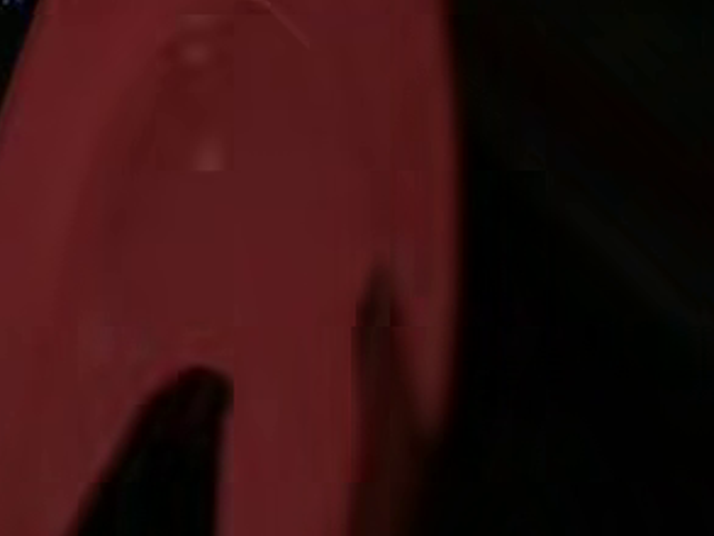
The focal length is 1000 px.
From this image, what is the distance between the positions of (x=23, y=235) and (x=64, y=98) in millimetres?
36

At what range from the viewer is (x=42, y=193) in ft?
0.761

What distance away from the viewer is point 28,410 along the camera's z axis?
22.8 cm

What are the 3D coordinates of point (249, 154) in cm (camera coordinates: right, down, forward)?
(-1.9, -2.0, 17.1)

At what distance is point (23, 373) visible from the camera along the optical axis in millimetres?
231

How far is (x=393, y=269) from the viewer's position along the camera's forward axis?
0.091 m

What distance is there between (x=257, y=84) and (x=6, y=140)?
9.2 cm

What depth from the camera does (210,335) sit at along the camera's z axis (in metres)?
0.170

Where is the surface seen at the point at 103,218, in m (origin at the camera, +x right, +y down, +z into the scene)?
(-0.057, -0.011, 0.217)

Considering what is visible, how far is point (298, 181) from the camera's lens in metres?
0.156

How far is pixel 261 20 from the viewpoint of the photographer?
178 mm

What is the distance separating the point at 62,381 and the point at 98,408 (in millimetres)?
18

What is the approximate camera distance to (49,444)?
0.223 m

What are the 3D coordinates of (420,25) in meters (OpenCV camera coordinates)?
(0.006, -0.023, 0.097)

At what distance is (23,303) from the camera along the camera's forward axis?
23.3 cm

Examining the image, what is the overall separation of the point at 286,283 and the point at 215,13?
66 mm
